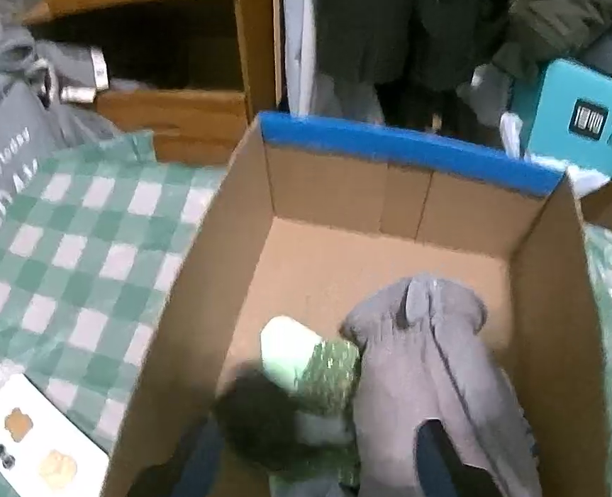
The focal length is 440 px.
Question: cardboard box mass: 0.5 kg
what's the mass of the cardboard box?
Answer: 0.5 kg

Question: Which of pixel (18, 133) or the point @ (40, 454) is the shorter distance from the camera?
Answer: The point @ (40, 454).

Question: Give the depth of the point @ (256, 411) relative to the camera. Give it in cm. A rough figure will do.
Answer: Approximately 28 centimeters.

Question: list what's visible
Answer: A cardboard box, a grey fabric item, a green item, a blurry dark object, a checked cloth, a wooden cabinet, clothes, a teal box, a white card with brown shapes and gripper tips.

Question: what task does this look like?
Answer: Picking or placing items in a box

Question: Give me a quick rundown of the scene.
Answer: An open cardboard box with a blue strip along its far edge sits on a green and white checked cloth, holding a grey fabric item, something green and a blurry dark object. Two dark gripper tips show at the bottom. Behind it are a wooden cabinet, dark clothing and a teal box.

